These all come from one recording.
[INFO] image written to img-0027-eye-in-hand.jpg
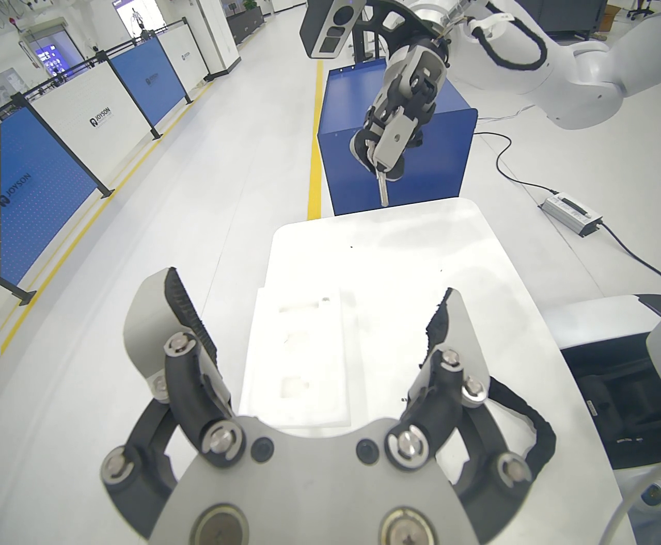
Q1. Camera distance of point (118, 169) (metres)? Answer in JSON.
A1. {"value_m": 3.14}

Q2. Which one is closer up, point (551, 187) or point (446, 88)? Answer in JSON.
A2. {"value": "point (446, 88)"}

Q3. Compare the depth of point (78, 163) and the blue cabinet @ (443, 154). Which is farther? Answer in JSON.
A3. {"value": "point (78, 163)"}

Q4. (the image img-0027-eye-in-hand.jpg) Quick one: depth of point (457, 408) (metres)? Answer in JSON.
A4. {"value_m": 0.07}

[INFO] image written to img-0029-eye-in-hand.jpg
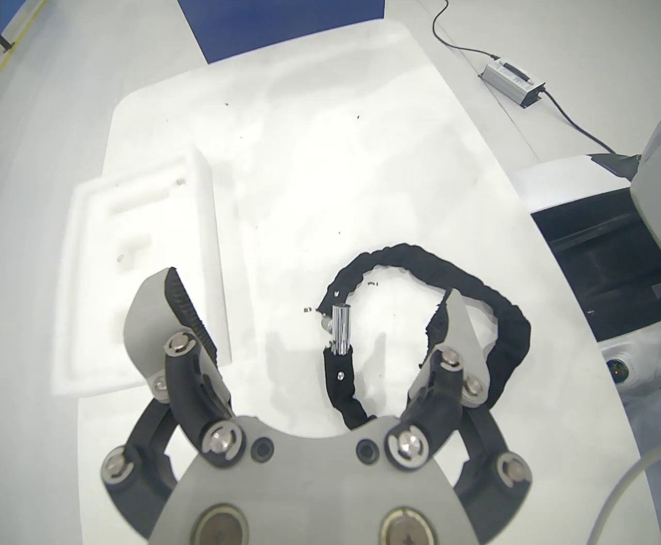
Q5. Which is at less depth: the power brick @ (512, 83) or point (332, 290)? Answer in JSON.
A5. {"value": "point (332, 290)"}

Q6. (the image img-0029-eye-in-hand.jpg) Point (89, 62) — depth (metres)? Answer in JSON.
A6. {"value_m": 1.69}

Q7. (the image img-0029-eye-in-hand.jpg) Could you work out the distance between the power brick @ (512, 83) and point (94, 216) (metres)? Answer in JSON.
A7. {"value_m": 1.61}

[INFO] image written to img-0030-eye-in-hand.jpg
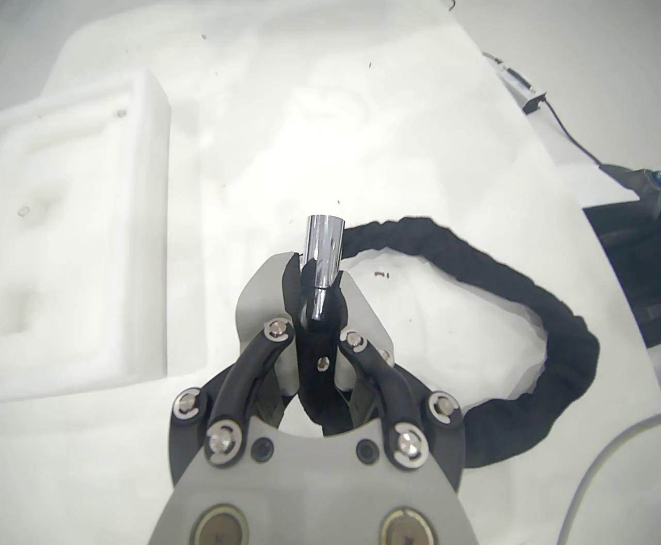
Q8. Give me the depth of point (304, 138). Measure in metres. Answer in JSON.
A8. {"value_m": 0.25}

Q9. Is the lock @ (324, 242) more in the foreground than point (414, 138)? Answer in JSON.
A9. {"value": true}

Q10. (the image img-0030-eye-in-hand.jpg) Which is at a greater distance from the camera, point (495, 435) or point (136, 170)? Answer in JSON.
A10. {"value": "point (136, 170)"}

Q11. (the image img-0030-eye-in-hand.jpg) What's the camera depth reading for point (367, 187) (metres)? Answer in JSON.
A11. {"value_m": 0.23}

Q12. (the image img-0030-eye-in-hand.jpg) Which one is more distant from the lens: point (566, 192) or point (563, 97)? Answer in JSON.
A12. {"value": "point (563, 97)"}

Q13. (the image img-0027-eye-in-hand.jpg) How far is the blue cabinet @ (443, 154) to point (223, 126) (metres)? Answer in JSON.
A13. {"value_m": 3.41}

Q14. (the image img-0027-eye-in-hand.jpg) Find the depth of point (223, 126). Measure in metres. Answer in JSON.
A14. {"value_m": 3.20}

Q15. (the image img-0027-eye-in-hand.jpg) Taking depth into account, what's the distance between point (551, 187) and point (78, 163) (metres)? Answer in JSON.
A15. {"value_m": 4.25}

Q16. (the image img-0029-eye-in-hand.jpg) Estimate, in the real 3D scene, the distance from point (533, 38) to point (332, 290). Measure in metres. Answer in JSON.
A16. {"value_m": 2.03}

